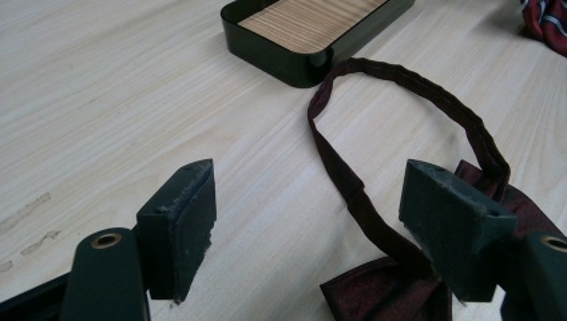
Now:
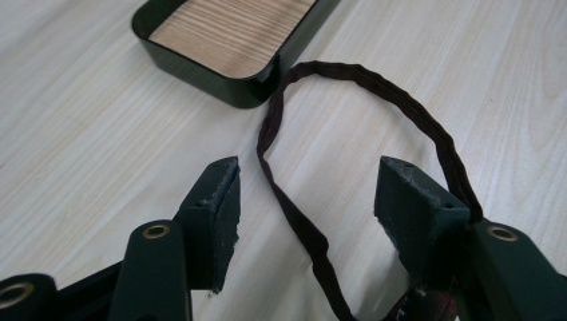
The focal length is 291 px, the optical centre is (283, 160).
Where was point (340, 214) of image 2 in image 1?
[374, 174]
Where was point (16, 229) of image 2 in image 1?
[95, 144]
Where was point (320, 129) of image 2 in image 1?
[361, 110]
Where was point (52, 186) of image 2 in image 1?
[130, 119]
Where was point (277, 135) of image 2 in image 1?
[324, 109]
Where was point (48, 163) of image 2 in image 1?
[130, 103]
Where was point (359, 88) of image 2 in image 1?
[397, 87]
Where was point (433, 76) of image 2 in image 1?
[465, 87]
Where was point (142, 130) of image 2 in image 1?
[211, 91]
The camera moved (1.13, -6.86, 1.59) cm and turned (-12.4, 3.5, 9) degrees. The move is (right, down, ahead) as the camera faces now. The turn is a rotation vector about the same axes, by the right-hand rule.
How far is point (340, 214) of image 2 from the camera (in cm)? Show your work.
In image 1: (374, 174)
Lens distortion: small
With the camera's turn undone = (374, 174) rotated by (12.4, -3.5, -9) degrees = (352, 98)
Shift in y = 98 − 214 = -116 px
Pixels from centre = 98 − 160 = -62 px
Depth = (focal length × move down − pixels from centre × move ahead) / shift = (291 × (-6.86) − (-62) × 1.59) / (-116) = (-1996.26 − (-98.58)) / (-116) = -1897.68 / (-116) = 16.4 cm
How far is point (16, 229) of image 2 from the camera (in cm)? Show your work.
In image 1: (95, 144)
Lens distortion: small
With the camera's turn undone = (95, 144) rotated by (12.4, -3.5, -9) degrees = (58, 111)
Shift in y = 111 − 229 = -118 px
Pixels from centre = 111 − 160 = -49 px
Depth = (focal length × move down − pixels from centre × move ahead) / shift = (291 × (-6.86) − (-49) × 1.59) / (-118) = (-1996.26 − (-77.91)) / (-118) = -1918.35 / (-118) = 16.3 cm
